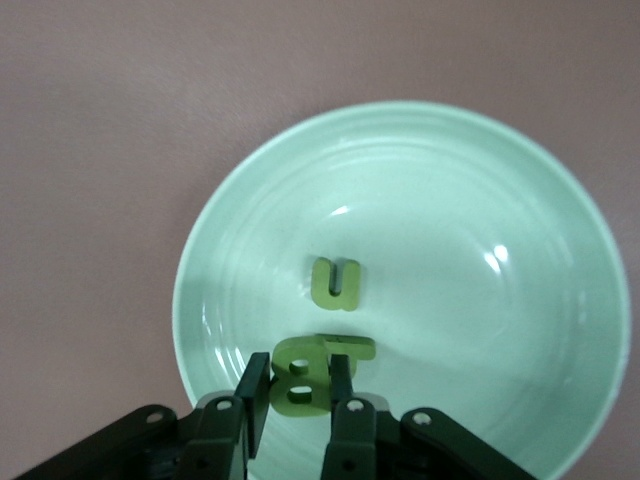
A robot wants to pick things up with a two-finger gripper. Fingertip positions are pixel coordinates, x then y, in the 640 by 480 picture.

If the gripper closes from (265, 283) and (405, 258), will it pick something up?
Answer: Yes

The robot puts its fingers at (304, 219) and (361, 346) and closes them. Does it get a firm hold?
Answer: No

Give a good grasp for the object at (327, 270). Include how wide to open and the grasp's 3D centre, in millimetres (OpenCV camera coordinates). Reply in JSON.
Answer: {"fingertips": [[290, 280], [380, 285]], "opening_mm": 44, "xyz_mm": [6, 19, 190]}

